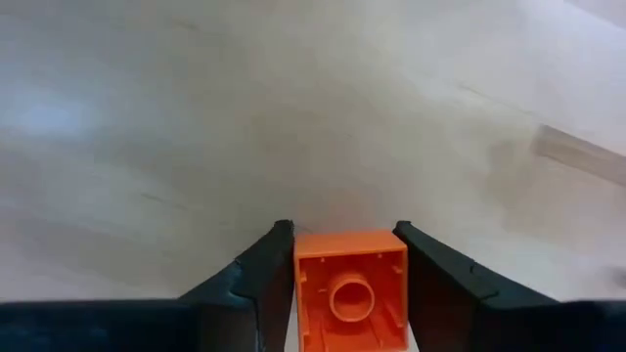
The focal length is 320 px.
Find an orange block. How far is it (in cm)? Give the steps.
Location: (350, 264)
Edge pixels: (297, 292), (406, 290)
Span in the image = √((406 - 297)² + (292 - 290)²) = 109 px
Actual span ≈ 3.0 cm
Distance from the camera = focal length × actual span / span in the image = 320 × 3.0 / 109 = 8.8 cm
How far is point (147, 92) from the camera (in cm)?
10.3
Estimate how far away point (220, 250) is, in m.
0.113
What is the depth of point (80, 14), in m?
0.097
